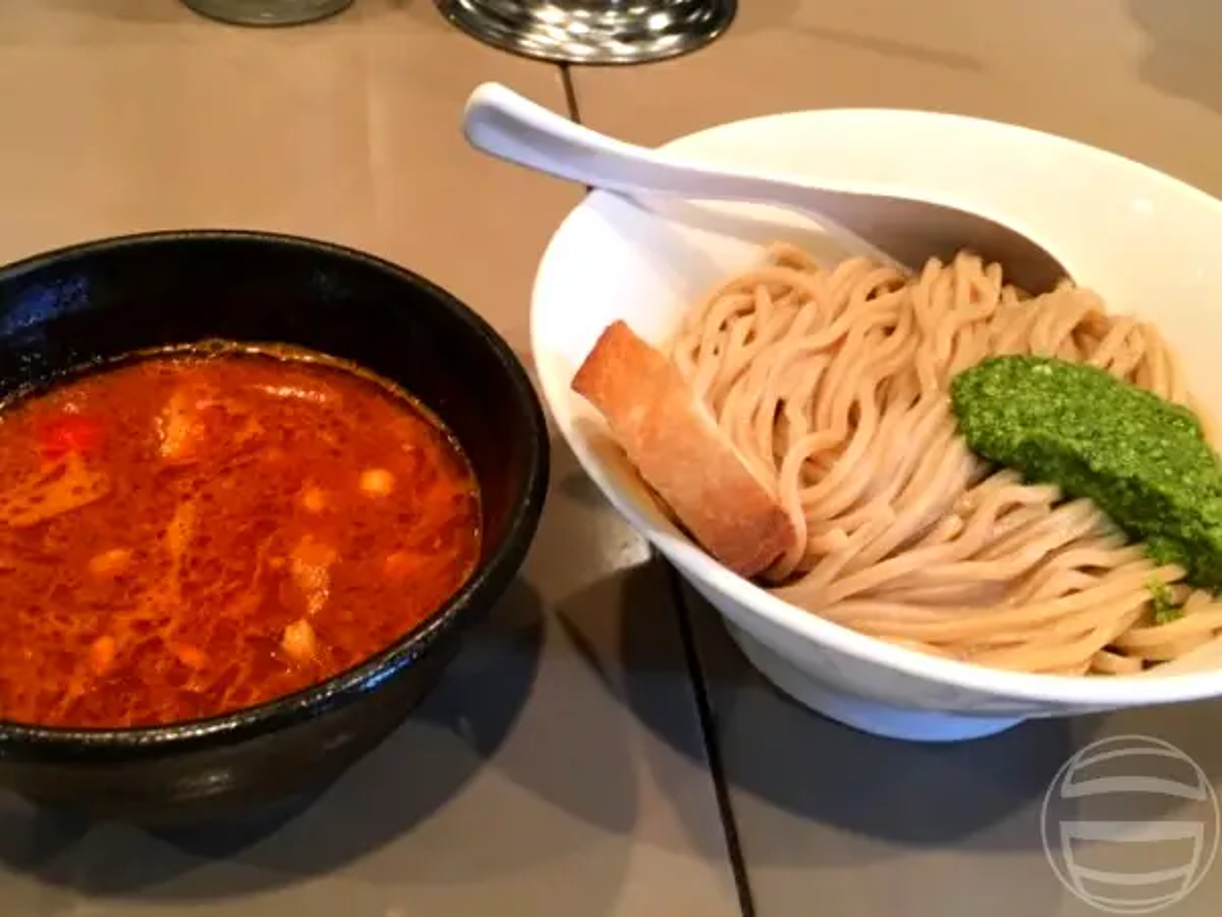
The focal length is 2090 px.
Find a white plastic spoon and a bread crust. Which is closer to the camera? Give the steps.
White plastic spoon: pixel (707, 182), depth ≈ 56.0 cm
Bread crust: pixel (683, 451), depth ≈ 47.0 cm
Depths: 47.0 < 56.0
Answer: bread crust
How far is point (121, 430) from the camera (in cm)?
52.3
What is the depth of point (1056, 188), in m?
0.599
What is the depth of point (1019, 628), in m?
0.501
